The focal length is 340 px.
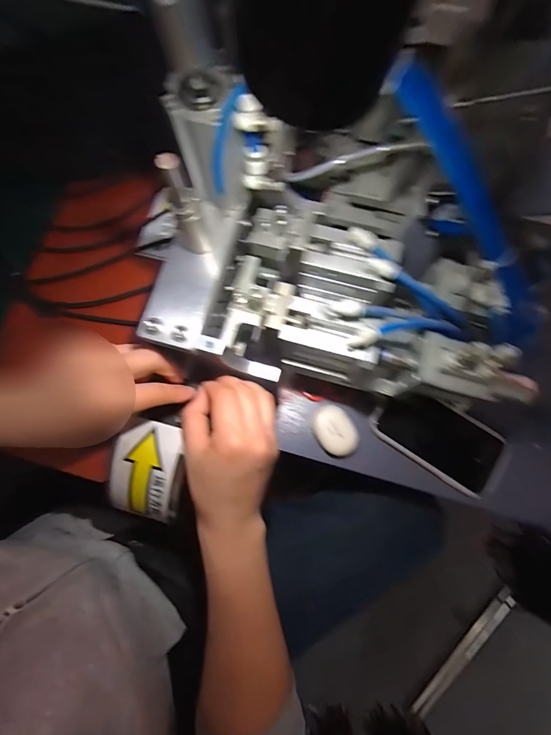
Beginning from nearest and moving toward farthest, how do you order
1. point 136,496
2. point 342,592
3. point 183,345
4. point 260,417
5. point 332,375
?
point 183,345
point 260,417
point 136,496
point 332,375
point 342,592

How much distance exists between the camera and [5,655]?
0.185m

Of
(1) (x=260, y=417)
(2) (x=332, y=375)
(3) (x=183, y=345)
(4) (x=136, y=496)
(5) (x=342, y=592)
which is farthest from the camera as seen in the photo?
(5) (x=342, y=592)

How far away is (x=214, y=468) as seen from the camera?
0.798ft

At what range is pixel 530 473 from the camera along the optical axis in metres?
0.422

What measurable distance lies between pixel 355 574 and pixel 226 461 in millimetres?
320

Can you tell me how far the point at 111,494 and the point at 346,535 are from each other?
317 mm

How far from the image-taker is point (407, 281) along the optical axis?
10.97 inches

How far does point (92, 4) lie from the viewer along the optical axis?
0.480 m

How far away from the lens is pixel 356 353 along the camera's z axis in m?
0.277

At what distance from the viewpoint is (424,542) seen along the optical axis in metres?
0.445

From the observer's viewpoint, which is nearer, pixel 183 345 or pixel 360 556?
pixel 183 345

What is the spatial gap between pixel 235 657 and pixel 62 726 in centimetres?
12.3

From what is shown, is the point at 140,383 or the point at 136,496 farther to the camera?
the point at 136,496

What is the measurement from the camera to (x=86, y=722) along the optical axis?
0.563ft

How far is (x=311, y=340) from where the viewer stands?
0.926 ft

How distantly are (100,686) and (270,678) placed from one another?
12.4 cm

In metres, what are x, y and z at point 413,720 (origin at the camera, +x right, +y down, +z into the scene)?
(0.260, 0.663, 0.641)

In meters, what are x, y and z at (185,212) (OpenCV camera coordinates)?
(-0.054, -0.093, 0.205)

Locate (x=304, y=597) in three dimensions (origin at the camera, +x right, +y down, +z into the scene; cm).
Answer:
(3.7, 29.5, 43.7)

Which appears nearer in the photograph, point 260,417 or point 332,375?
point 260,417

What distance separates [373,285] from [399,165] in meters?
0.114

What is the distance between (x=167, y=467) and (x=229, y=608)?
4.63 inches
